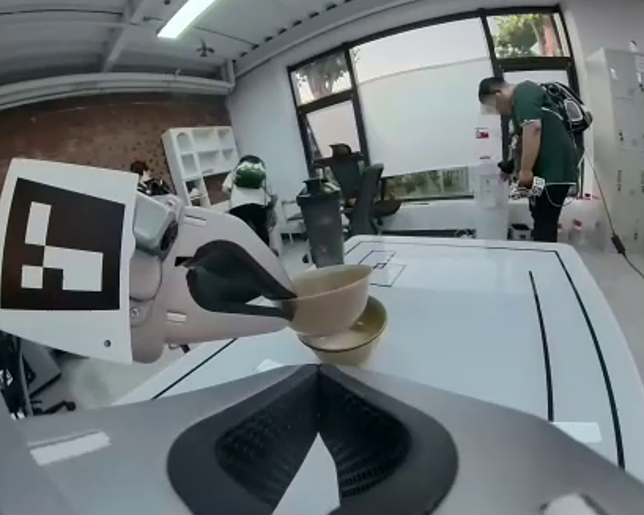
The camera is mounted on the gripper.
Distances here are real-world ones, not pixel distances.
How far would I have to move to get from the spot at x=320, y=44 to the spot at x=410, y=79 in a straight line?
about 125.2 centimetres
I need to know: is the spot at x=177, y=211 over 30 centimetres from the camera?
no
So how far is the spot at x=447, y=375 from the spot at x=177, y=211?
about 30.8 centimetres
